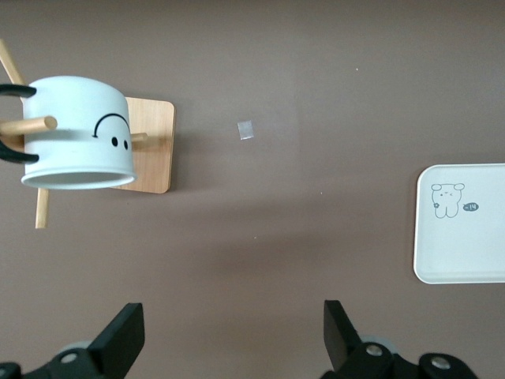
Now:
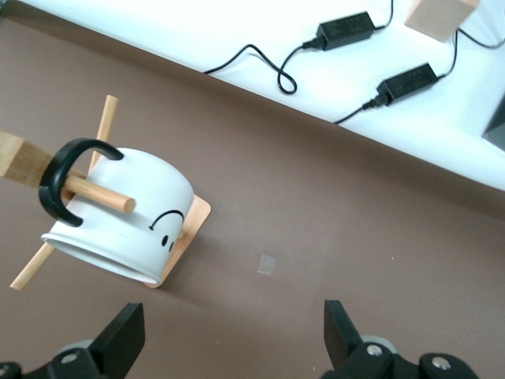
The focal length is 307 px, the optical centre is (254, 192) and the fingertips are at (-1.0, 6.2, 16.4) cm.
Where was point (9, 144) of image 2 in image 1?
out of view
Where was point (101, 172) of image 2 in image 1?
[28, 110]
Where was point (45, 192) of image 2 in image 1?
out of view
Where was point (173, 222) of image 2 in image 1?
[113, 124]
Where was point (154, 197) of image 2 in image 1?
[82, 110]
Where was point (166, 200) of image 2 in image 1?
[95, 108]
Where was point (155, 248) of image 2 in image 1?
[110, 150]
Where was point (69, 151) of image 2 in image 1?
out of view
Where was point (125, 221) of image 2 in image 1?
[70, 140]
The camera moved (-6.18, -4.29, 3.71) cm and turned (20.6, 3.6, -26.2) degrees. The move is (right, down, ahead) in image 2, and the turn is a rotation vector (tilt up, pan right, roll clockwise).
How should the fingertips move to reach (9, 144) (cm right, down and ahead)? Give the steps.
Same point in image 1: out of view, so can't triangulate
Depth by eye ≈ 17.6 cm
Right of the camera ≈ -14.2 cm
Down from the camera ≈ -2.8 cm
Offset = (right, down, depth) − fingertips = (-14.2, -2.8, 17.6) − (-1.0, 6.2, 16.4) = (-13.2, -9.0, 1.2) cm
Between the fingers? no
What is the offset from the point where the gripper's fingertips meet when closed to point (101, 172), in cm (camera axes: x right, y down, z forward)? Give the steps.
Same point in image 1: (28, 110)
Lens distortion: small
With the camera's turn undone = (28, 110) rotated by (-20.6, -3.6, 26.2) degrees = (52, 126)
Shift in x = 52 − 101 = -49 px
Pixels from centre = 52 − 254 = -202 px
Depth = (focal length × move right − pixels from centre × move ahead) ÷ shift = (307 × (-6.18) − (-202) × 3.71) ÷ (-49) = (-1897.26 − (-749.42)) ÷ (-49) = -1147.84 ÷ (-49) = 23.4 cm
Right of the camera ≈ -11.8 cm
Down from the camera ≈ -1.6 cm
Offset = (right, down, depth) − fingertips = (-11.8, -1.6, 23.4) − (-1.0, 6.2, 16.4) = (-10.8, -7.8, 7.0) cm
Between the fingers? no
